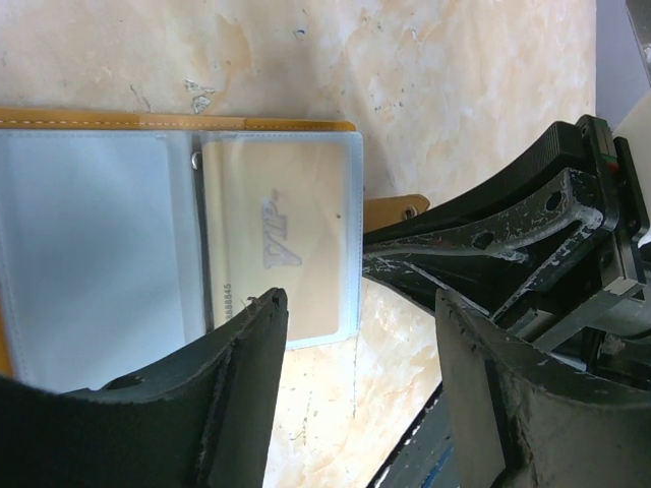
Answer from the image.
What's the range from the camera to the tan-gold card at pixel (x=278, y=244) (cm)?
18.1
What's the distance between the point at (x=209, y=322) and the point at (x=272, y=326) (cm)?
6.3
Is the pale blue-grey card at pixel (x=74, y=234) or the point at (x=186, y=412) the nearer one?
point at (x=186, y=412)
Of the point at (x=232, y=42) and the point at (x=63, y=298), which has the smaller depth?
point at (x=63, y=298)
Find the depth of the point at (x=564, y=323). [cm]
17.2
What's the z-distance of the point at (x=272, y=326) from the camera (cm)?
12.6
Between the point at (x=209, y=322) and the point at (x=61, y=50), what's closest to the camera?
point at (x=61, y=50)
